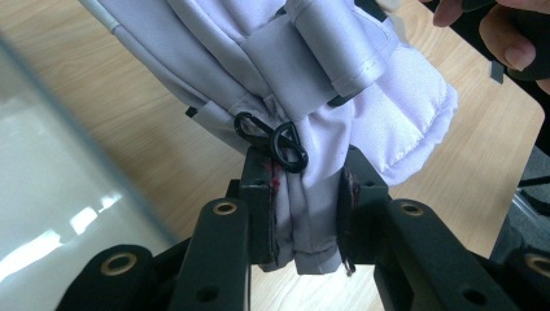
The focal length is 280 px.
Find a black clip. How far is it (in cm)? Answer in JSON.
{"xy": [279, 141], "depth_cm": 8.9}
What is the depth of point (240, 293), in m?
0.049
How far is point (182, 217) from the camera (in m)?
0.223
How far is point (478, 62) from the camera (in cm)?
43.3
